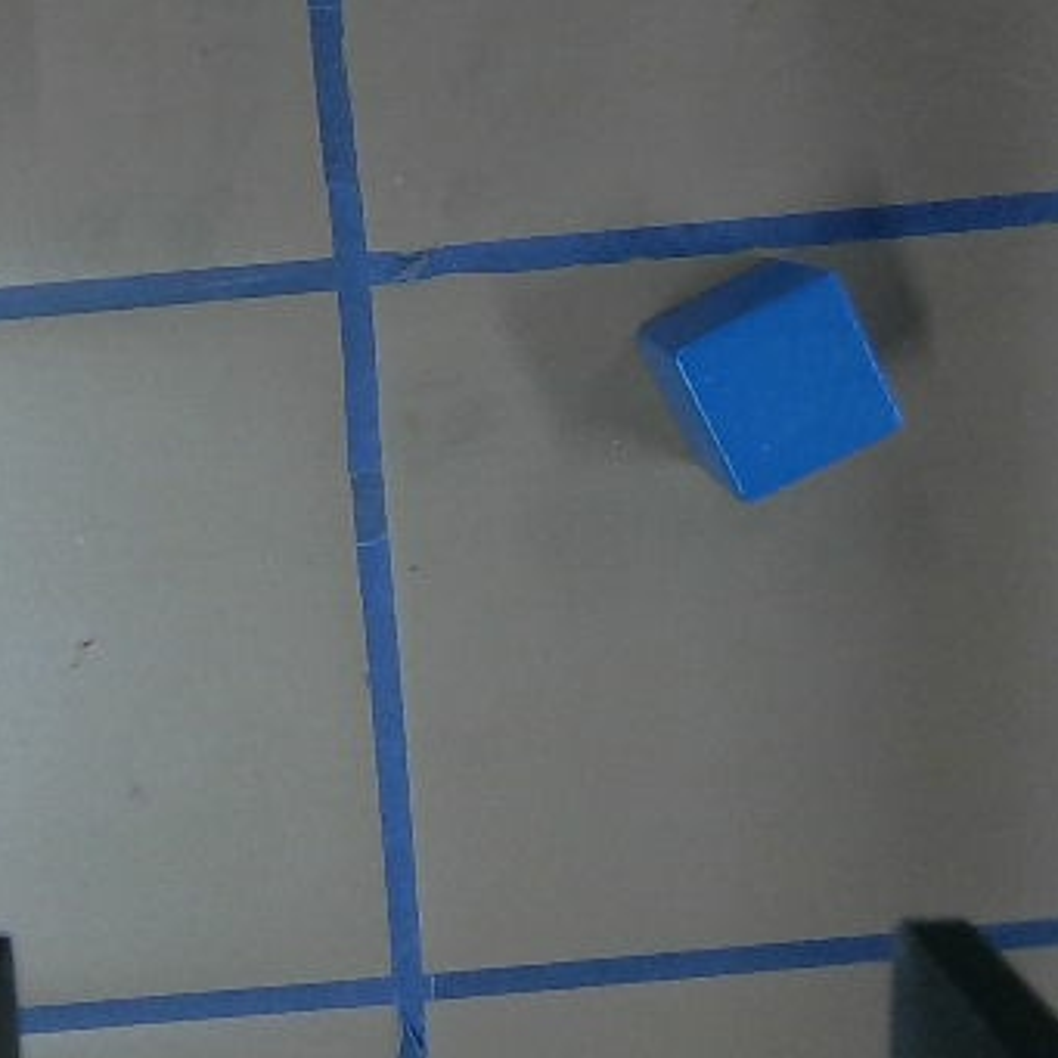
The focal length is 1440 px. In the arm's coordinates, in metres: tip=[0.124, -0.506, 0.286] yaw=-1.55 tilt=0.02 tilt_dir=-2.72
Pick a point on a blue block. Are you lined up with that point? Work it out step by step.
Blue block: pixel (771, 376)
Spot straight below the gripper: (372, 505)
Error right in the picture ~ 0.107 m
Error up in the picture ~ 0.042 m
Picture right, in the arm's axes = (cos(yaw), sin(yaw)) = (cos(-1.55), sin(-1.55)) = (0.021, -1.000)
Picture up, in the arm's axes = (-sin(yaw), cos(yaw)) = (1.000, 0.021)
Move = error right * picture right + error up * picture up = 0.107 * (0.021, -1.000) + 0.042 * (1.000, 0.021) = (0.044, -0.106) m
Target = tip + move = (0.124, -0.506) + (0.044, -0.106) = (0.168, -0.612) m
Length of the move = sqrt(0.044**2 + (-0.106)**2) = 0.115 m
Lined up (within 0.02 m)? 0.115 >= 0.02, so no
